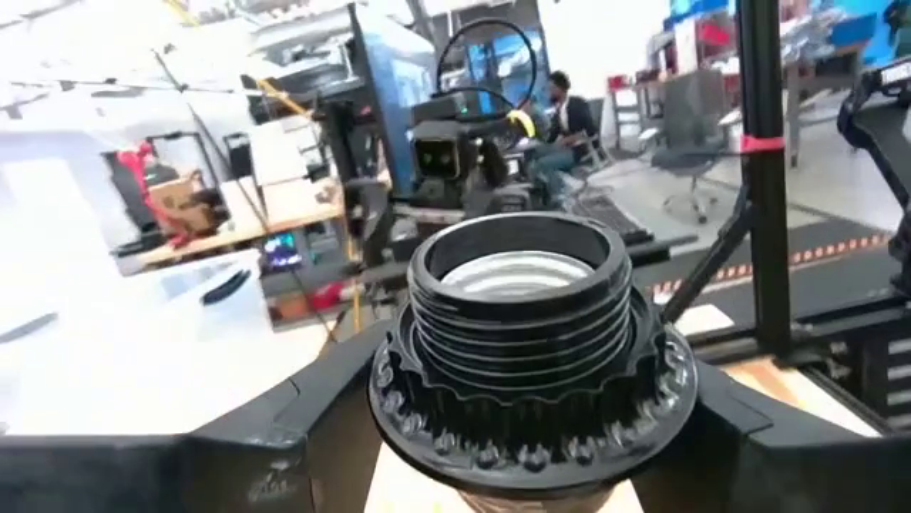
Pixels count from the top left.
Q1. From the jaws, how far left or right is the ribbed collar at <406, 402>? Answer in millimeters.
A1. Best guess: 19 millimeters to the left.

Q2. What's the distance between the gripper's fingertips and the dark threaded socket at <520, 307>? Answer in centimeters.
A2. 4.0 centimeters away.

